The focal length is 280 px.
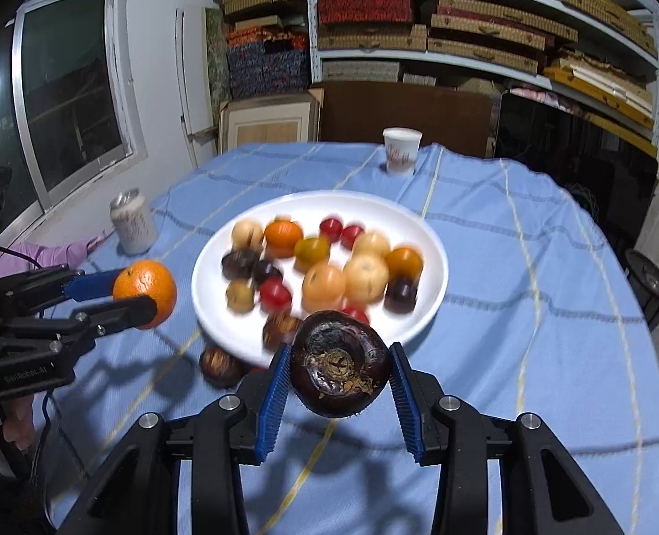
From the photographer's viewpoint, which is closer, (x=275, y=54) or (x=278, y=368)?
(x=278, y=368)

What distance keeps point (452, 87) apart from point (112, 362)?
59.93 inches

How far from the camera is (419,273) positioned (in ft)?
0.840

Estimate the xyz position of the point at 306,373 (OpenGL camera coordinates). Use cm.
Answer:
(-0.9, -4.1, -10.3)

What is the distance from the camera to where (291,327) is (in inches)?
8.33

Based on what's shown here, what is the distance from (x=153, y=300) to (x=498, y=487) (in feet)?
0.839

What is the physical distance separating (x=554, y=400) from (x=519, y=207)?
0.366 metres

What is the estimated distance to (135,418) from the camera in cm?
17.4

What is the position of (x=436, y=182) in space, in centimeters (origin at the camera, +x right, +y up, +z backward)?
(19.9, 16.3, -48.5)

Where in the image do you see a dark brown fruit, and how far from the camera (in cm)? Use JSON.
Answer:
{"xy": [339, 362], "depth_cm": 10.6}

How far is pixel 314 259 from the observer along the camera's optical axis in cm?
27.5

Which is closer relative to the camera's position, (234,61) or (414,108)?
(414,108)

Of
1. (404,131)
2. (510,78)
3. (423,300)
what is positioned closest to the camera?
(423,300)

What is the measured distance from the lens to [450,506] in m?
0.038

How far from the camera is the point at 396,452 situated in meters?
0.157

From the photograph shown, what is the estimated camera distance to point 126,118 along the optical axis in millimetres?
996

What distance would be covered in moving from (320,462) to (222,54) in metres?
1.944

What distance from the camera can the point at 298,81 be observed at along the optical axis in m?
1.304
